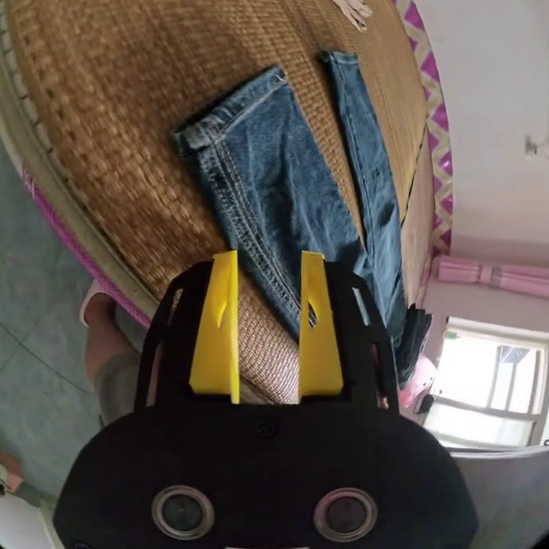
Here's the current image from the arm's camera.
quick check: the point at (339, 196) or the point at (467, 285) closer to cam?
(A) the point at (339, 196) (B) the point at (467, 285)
(A)
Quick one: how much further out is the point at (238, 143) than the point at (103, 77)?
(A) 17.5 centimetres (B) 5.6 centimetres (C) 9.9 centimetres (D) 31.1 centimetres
(C)
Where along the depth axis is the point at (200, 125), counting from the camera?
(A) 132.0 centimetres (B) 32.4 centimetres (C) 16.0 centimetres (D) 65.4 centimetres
(C)
